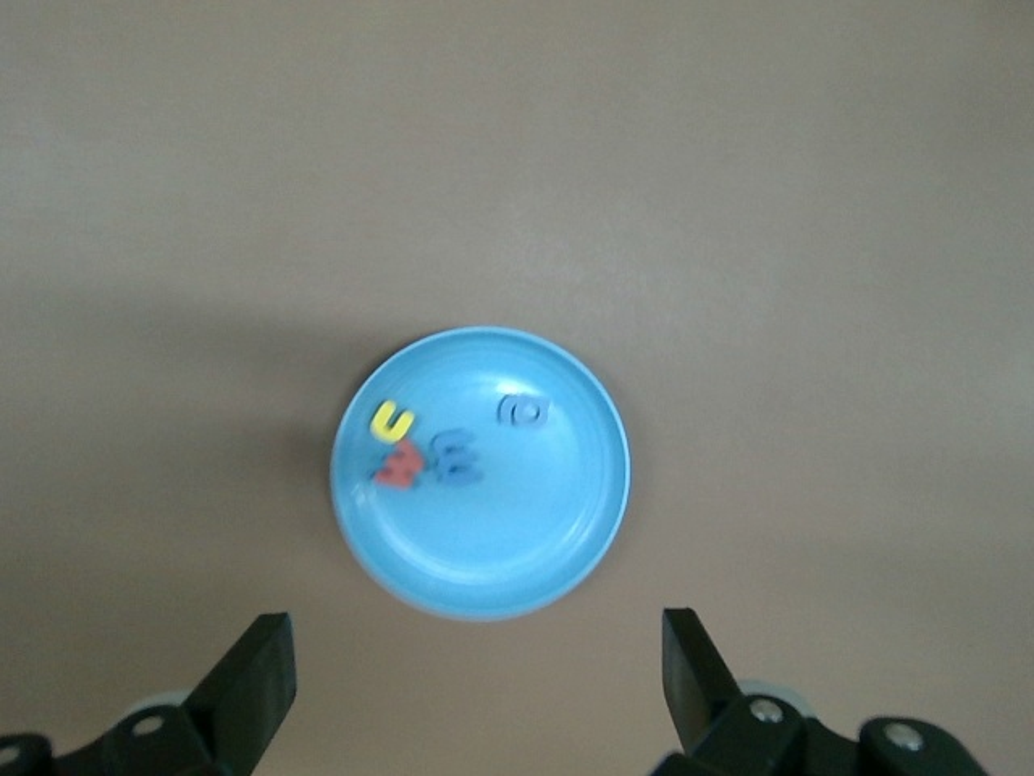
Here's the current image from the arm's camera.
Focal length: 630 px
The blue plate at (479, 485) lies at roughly 43.5 centimetres from the camera.
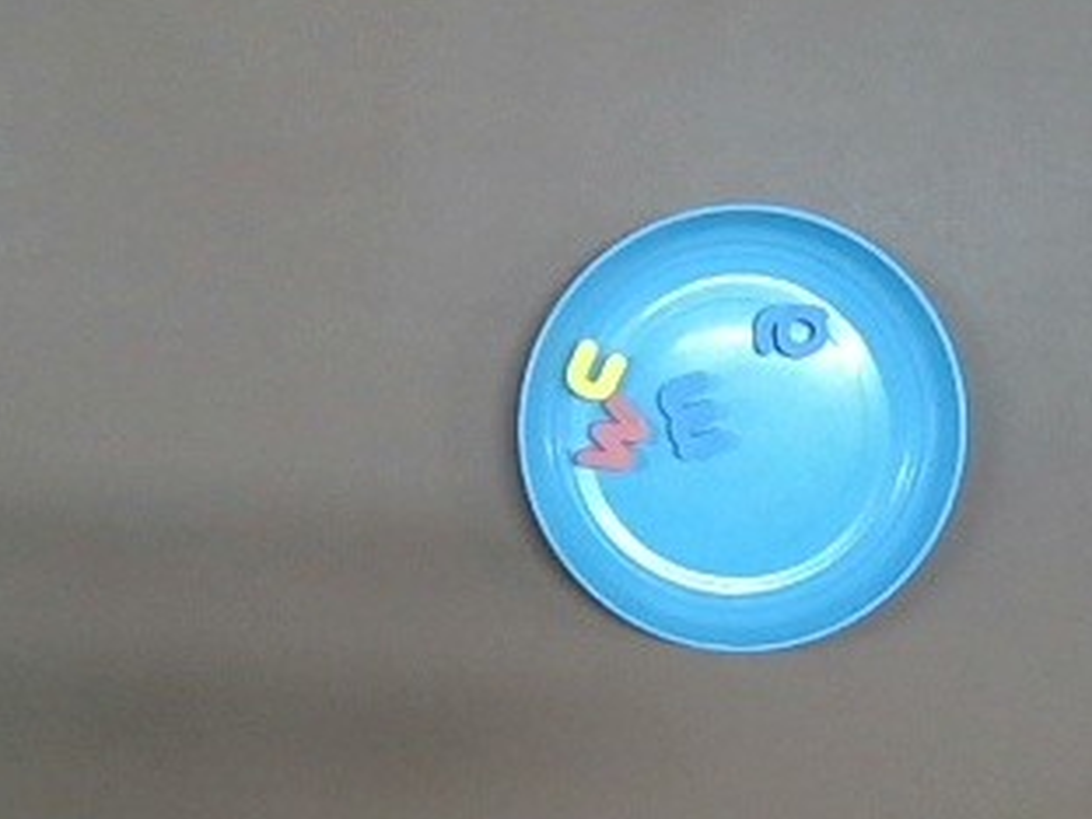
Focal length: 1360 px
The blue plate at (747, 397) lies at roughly 61.4 centimetres from the camera.
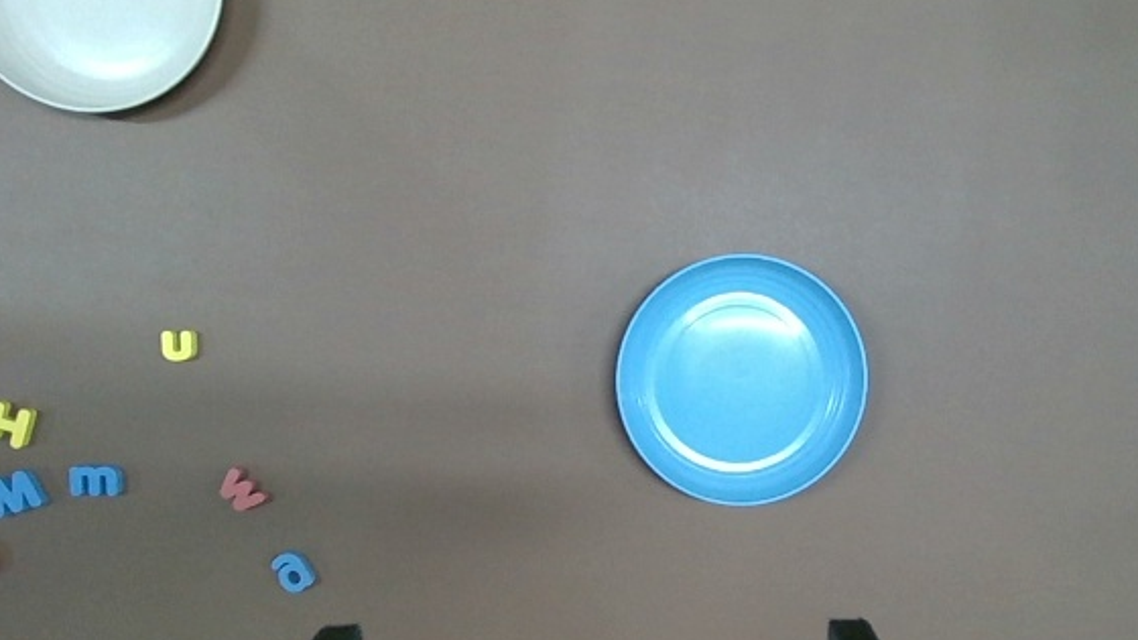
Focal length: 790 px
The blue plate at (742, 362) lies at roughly 63.1 centimetres from the camera.
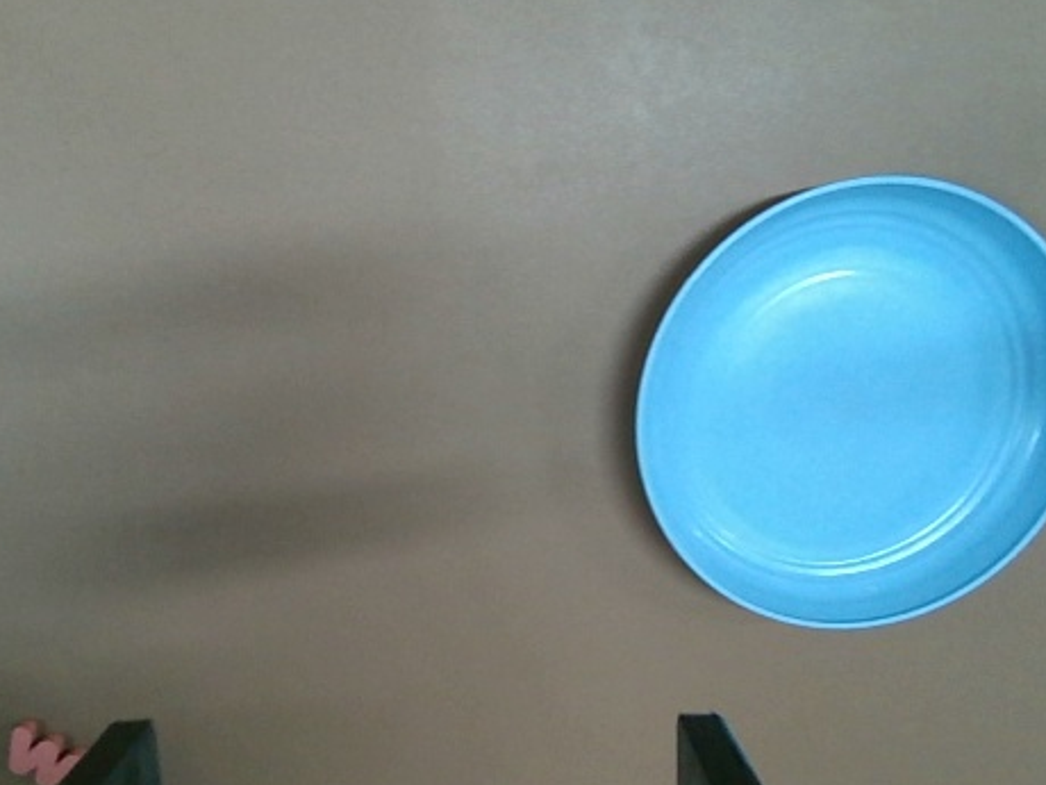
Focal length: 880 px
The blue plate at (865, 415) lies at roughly 39.1 centimetres from the camera.
